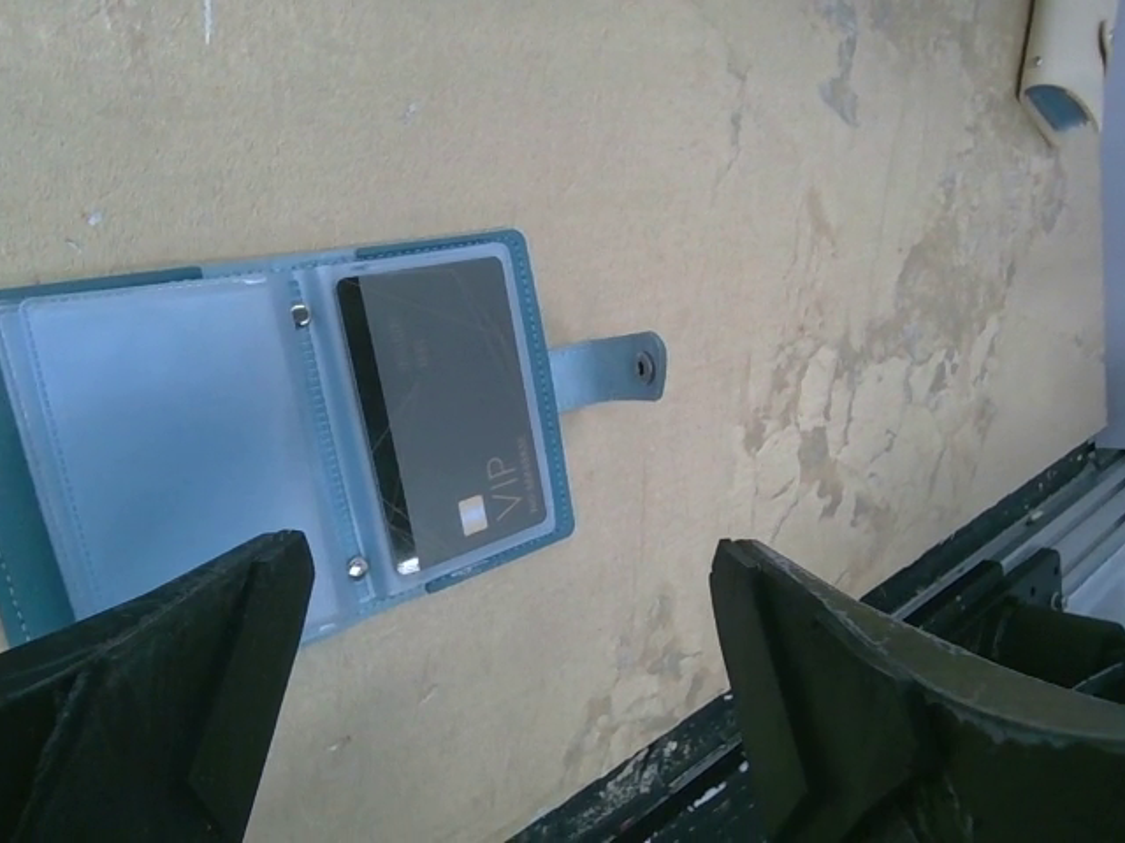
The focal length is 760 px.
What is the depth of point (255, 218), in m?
0.198
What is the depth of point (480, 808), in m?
0.252
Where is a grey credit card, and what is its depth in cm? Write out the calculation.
Pixel: (426, 317)
Opposite edges: (417, 268), (477, 548)
Size in the image = sqrt((477 - 417)**2 + (548 - 268)**2) = 286 px
True size ~ 8.5 cm
Depth = focal length * true size / size in the image = 760 * 8.5 / 286 = 22.6 cm
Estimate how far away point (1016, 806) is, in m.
0.055
